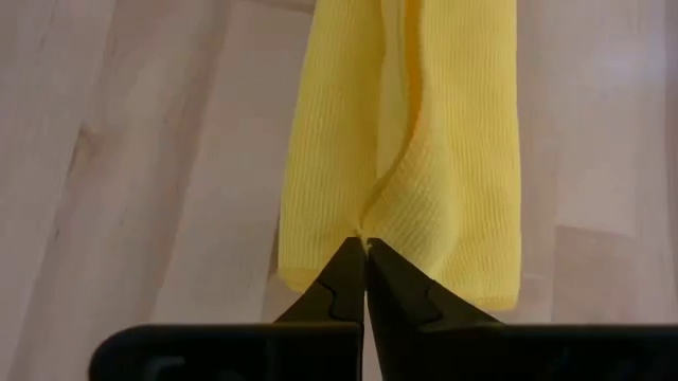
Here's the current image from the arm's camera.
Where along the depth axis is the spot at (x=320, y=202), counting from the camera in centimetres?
13.3 cm
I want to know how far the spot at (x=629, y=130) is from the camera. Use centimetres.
18.9 cm
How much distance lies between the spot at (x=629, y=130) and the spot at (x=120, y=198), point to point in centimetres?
26.0 cm
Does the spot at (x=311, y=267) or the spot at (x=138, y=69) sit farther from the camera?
the spot at (x=138, y=69)
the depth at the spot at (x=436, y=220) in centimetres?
13.1 cm
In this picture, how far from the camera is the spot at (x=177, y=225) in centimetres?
14.9 cm
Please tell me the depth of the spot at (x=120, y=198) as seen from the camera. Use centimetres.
14.7 cm
